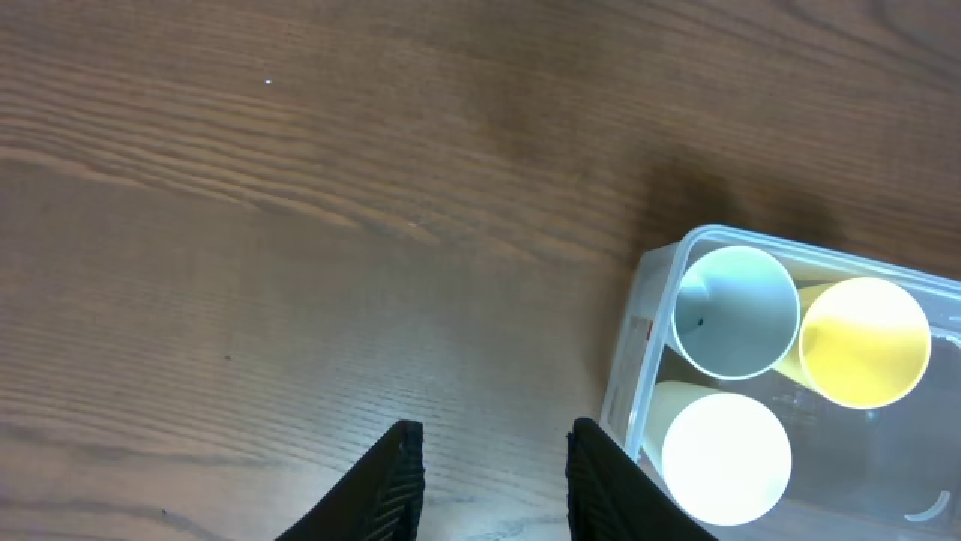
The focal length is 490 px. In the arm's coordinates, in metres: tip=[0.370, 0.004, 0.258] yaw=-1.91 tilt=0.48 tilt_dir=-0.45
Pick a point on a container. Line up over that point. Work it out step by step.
Container: pixel (876, 474)
Going straight down, the gripper lands at: (461, 325)
Error right in the picture ≈ 0.326 m
Error up in the picture ≈ -0.114 m
Picture right, in the arm's axes = (cos(yaw), sin(yaw)) = (cos(-1.91), sin(-1.91)) = (-0.333, -0.943)
Picture up, in the arm's axes = (-sin(yaw), cos(yaw)) = (0.943, -0.333)
Move = error right × picture right + error up × picture up = 0.326 × (-0.333, -0.943) + (-0.114) × (0.943, -0.333) = (-0.216, -0.269) m
Goal = tip + move = (0.370, 0.004) + (-0.216, -0.269) = (0.154, -0.265) m
Distance to move = √((-0.216)² + (-0.269)²) = 0.345 m
Lined up before the move (within 0.02 m)? 0.345 ≥ 0.02, so no
